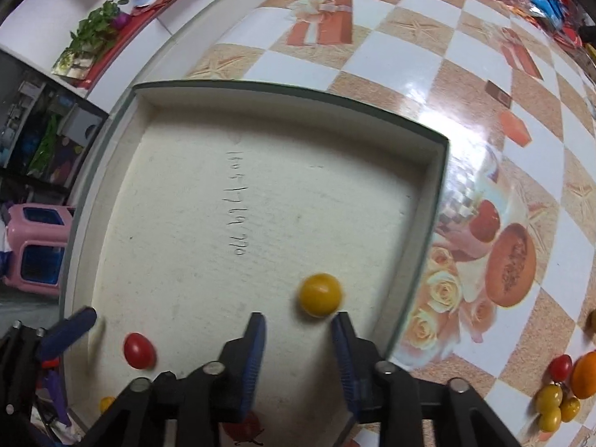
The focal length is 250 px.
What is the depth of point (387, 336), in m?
0.102
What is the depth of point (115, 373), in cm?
15.2
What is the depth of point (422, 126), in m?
0.097
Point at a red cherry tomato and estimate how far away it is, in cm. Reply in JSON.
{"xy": [139, 349], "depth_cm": 12.5}
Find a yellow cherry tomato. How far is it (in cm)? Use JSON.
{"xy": [321, 294], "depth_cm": 11.5}
